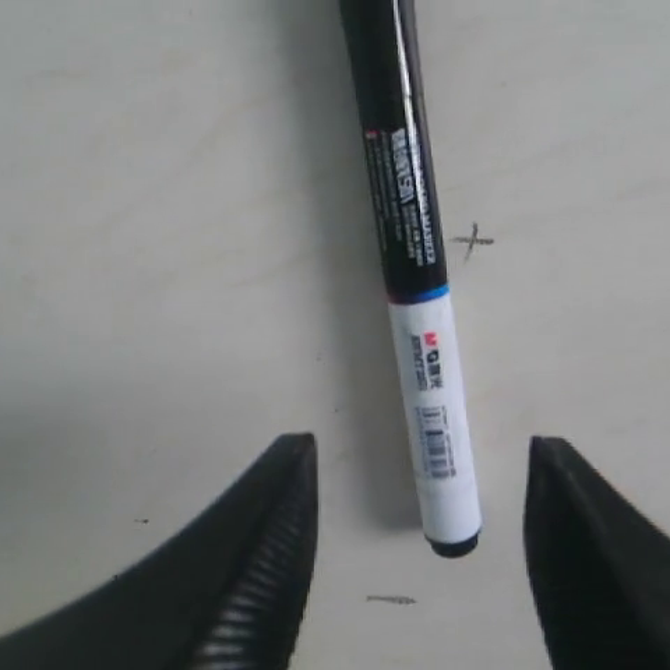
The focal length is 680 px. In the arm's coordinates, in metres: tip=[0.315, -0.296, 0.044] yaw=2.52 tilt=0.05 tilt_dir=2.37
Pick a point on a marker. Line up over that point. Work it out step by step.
Marker: pixel (419, 321)
Going straight down, the gripper lands at: (420, 378)
Gap right in the picture ≈ 0.000 m
Gap up in the picture ≈ 0.014 m
Picture right, in the arm's axes = (cos(yaw), sin(yaw)) = (cos(2.52), sin(2.52)) = (-0.813, 0.582)
Picture up, in the arm's axes = (-sin(yaw), cos(yaw)) = (-0.582, -0.813)
Move = gap right * picture right + gap up * picture up = 0.000 * (-0.813, 0.582) + 0.014 * (-0.582, -0.813) = (-0.008, -0.011) m
Target = tip + move = (0.315, -0.296) + (-0.008, -0.011) = (0.307, -0.307) m
Distance to move = sqrt((-0.008)^2 + (-0.011)^2) = 0.014 m
Lined up before the move (within 0.02 m)? 0.014 < 0.02, so yes
